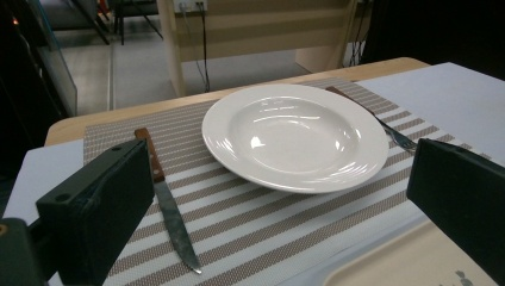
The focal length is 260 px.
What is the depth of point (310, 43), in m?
1.797
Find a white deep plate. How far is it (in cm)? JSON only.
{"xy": [294, 135], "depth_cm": 34.0}
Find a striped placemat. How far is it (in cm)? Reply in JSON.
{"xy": [256, 227], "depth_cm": 23.6}
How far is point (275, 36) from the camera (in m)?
1.654
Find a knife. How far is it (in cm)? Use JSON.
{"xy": [169, 211], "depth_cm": 24.4}
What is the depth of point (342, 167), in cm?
27.0
